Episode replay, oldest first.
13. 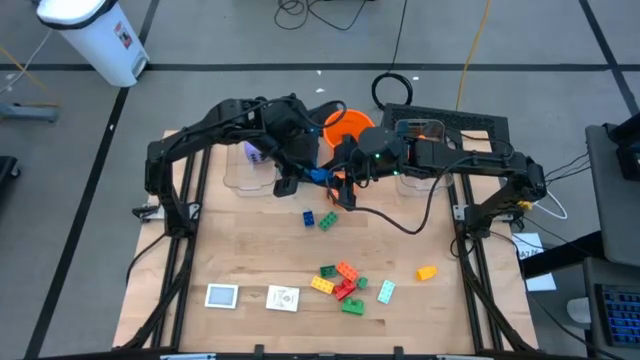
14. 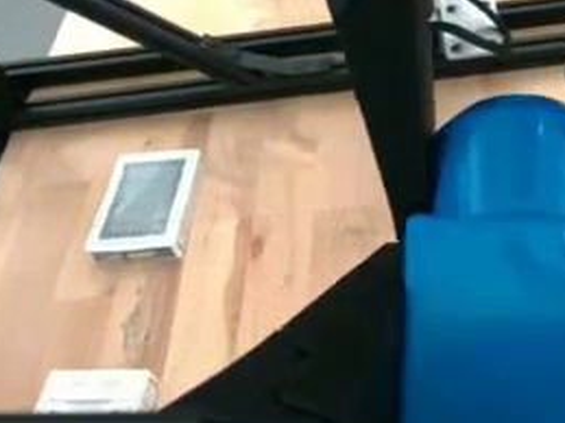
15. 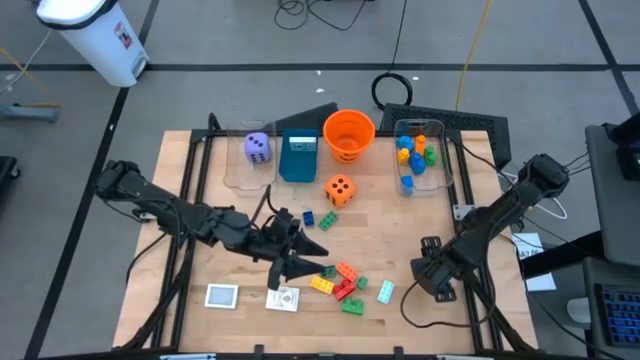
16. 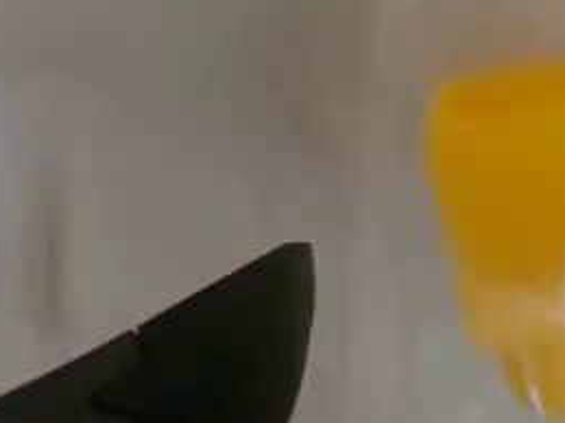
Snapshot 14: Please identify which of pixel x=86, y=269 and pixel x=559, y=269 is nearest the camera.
Pixel x=559, y=269.
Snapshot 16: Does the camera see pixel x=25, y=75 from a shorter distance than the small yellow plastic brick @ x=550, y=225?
Nope.
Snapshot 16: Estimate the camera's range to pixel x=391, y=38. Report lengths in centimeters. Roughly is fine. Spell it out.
Twelve centimetres.
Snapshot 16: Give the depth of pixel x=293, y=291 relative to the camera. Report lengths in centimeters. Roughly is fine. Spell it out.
Ten centimetres.
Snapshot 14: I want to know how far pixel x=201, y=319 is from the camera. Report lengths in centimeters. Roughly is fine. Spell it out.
Fifty-one centimetres.
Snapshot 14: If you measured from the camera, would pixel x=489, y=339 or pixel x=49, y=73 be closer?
Pixel x=489, y=339.
